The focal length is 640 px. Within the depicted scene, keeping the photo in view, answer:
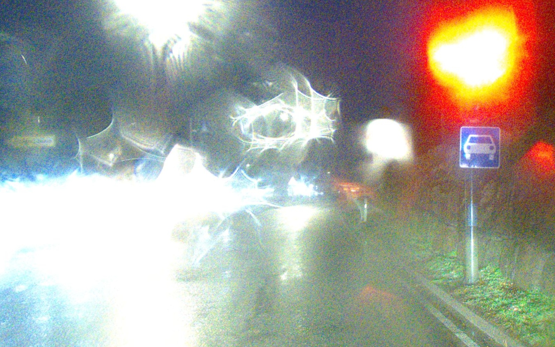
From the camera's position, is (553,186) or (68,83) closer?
(553,186)

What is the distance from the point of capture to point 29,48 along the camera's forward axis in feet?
62.3

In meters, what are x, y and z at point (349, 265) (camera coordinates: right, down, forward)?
(1.49, 1.84, 13.29)

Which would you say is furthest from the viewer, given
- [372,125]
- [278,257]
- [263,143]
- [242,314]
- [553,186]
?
[263,143]

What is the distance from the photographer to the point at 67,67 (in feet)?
63.4

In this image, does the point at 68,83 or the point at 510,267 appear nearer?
the point at 510,267

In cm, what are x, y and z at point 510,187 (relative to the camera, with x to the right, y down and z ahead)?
(353, 19, 951)

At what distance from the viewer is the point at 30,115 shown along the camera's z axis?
19.1 meters

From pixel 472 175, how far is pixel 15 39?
1429 centimetres

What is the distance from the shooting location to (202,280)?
10974mm

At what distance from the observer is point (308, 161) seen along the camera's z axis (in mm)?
70705

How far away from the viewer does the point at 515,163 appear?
374 inches

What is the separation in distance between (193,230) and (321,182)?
46266mm

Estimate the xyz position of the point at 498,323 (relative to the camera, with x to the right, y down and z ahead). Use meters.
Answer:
(2.46, 1.59, 6.95)

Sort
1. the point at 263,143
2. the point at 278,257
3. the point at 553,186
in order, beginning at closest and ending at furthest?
the point at 553,186 → the point at 278,257 → the point at 263,143

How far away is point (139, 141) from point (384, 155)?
56298 millimetres

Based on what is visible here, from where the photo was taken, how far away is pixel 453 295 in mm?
9044

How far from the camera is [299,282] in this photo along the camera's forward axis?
1087 centimetres

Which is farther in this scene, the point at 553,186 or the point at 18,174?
the point at 18,174

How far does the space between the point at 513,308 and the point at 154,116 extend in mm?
21411

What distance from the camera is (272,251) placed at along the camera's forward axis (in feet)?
53.9

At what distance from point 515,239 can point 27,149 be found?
579 inches

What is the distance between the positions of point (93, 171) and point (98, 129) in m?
1.19
